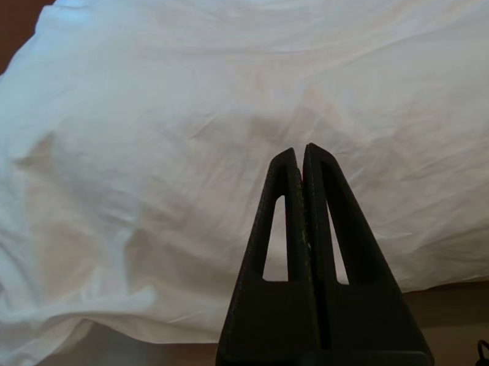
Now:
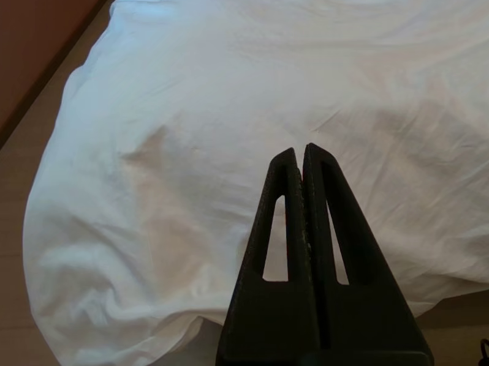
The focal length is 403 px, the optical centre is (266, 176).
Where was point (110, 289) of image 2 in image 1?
[3, 291]
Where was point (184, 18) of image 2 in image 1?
[96, 24]
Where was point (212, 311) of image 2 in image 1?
[98, 313]
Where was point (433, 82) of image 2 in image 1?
[313, 89]
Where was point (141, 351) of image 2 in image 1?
[25, 353]
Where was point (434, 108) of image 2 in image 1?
[309, 115]
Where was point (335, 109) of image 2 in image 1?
[212, 116]
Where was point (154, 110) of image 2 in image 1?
[45, 116]
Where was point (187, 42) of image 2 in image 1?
[91, 49]
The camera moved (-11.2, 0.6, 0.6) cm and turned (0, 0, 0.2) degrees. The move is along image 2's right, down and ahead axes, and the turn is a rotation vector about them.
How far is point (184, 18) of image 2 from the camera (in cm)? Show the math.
Match in image 1: (96, 24)
Lens distortion: small
With the camera's turn undone = (96, 24) rotated by (0, 0, -0.2) degrees = (95, 25)
Disparity in x = 95 - 184 = -89 px
Pixels from centre = 95 - 266 = -171 px
Depth = (focal length * move right - pixels from centre * move ahead) / disparity = (403 * (-11.2) - (-171) * 0.6) / (-89) = (-4513.6 - (-102.6)) / (-89) = -4411 / (-89) = 49.6 cm
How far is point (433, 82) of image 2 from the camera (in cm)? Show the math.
Match in image 1: (313, 89)
Lens distortion: small
With the camera's turn undone = (313, 89) rotated by (0, 0, -0.2) degrees = (313, 89)
Disparity in x = 313 - 433 = -120 px
Pixels from centre = 313 - 266 = 47 px
Depth = (focal length * move right - pixels from centre * move ahead) / disparity = (403 * (-11.2) - 47 * 0.6) / (-120) = (-4513.6 - 28.2) / (-120) = -4541.8 / (-120) = 37.8 cm
